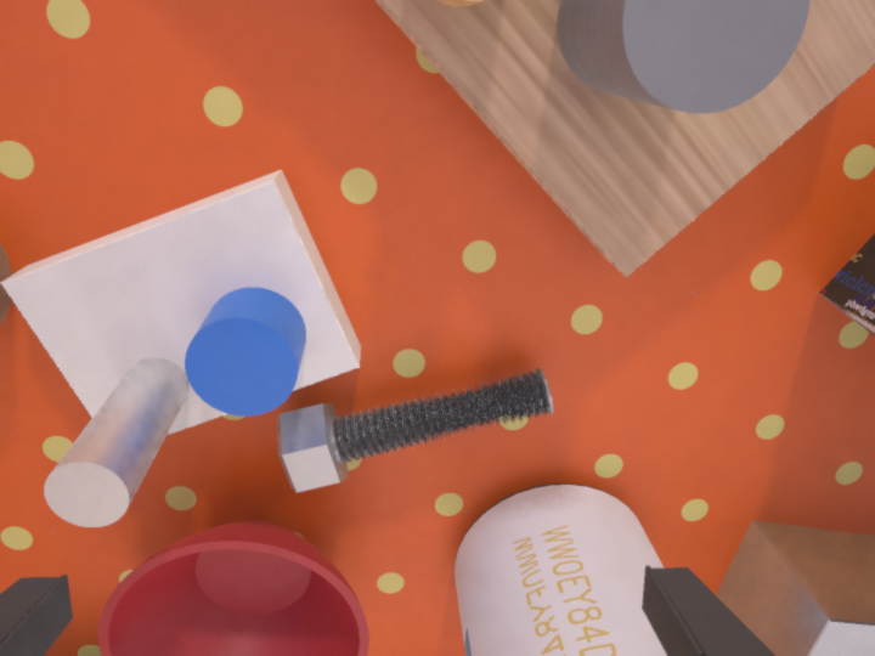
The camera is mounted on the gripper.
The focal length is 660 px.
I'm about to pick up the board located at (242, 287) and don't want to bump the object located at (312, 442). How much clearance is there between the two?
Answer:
0.007m
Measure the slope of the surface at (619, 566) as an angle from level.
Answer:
90°
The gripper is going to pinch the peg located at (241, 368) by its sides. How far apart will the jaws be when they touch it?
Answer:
0.029m
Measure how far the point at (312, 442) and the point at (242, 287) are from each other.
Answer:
0.051m
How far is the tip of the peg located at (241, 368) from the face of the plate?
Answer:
0.023m
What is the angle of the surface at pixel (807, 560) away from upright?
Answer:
0°
